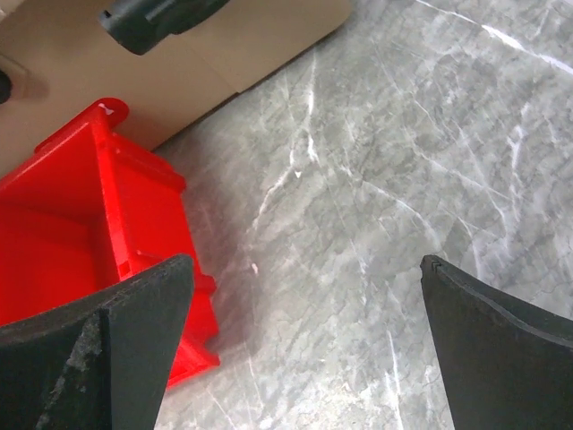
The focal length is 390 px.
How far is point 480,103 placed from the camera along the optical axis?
231 millimetres

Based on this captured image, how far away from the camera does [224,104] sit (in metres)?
0.33

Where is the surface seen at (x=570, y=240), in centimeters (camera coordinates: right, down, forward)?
(14.8, 1.3, 18.9)

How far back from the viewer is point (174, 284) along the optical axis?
13.3cm

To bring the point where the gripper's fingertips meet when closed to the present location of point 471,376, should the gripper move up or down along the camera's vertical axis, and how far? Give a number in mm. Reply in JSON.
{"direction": "down", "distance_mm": 23}

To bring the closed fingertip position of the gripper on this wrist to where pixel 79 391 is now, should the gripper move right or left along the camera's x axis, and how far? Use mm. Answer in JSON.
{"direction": "left", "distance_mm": 50}

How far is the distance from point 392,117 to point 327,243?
0.09 m

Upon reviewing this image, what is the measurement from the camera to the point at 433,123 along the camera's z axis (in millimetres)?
240

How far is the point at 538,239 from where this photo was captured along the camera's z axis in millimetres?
195

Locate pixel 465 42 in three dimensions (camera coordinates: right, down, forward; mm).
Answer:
(118, -114, 246)

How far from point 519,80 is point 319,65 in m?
0.14

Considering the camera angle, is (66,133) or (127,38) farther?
(66,133)

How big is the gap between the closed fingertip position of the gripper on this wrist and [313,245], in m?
0.11

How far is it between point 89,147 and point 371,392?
0.808 feet

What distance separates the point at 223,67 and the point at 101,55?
7.8 centimetres

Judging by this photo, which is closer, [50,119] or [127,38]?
[127,38]

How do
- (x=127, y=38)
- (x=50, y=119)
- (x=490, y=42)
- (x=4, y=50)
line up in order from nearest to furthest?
(x=127, y=38)
(x=4, y=50)
(x=490, y=42)
(x=50, y=119)

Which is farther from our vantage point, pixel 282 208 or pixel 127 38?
pixel 282 208

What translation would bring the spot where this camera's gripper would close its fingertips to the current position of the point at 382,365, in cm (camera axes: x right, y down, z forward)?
(4.7, 6.7, 6.5)

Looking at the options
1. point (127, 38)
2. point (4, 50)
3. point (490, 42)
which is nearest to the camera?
point (127, 38)

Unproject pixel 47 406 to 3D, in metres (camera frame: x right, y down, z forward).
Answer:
(-0.043, 0.035, 0.074)

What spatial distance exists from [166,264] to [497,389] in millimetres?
101

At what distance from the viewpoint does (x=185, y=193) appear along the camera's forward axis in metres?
0.32

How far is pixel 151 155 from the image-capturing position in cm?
28.5

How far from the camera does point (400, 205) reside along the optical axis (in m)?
0.23

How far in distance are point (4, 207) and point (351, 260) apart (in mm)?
254

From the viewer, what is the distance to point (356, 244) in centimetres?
24.1
